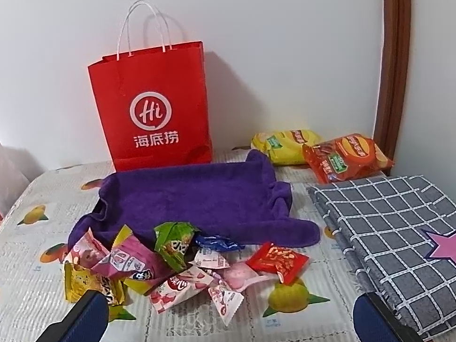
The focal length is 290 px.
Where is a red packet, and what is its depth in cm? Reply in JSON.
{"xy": [278, 260], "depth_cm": 37.6}
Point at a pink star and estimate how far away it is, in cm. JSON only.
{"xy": [455, 252], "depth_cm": 33.8}
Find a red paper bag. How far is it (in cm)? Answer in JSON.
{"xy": [155, 111], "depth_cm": 54.3}
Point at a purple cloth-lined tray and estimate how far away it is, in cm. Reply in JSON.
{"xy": [197, 200], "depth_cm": 53.5}
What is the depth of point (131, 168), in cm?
62.6
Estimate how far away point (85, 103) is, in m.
0.62
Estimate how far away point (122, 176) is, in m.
0.58
